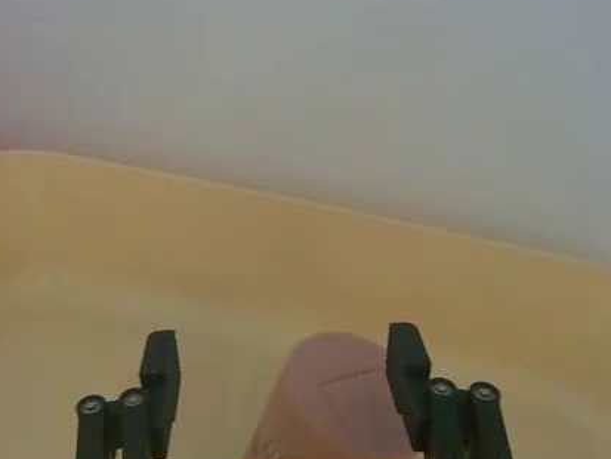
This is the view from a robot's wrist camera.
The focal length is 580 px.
### Let me know the depth of the point at [463, 270]. Answer in inches. Reply in plain English.
That's 10.1 in.

### From the camera, how far is the point at [576, 196]? Answer in inches. Reply in plain English.
Approximately 10.2 in.

### What's the depth of the point at [228, 79] in this frame? Answer in inches. Reply in plain English.
Its depth is about 10.3 in.

### From the camera, how far is the point at [379, 249]? Answer in inches. Reply in plain English.
Estimated at 10.1 in.

### How far does the camera sit from the point at [120, 113]? Answer in inches. Reply in plain English.
It's roughly 11.2 in from the lens.

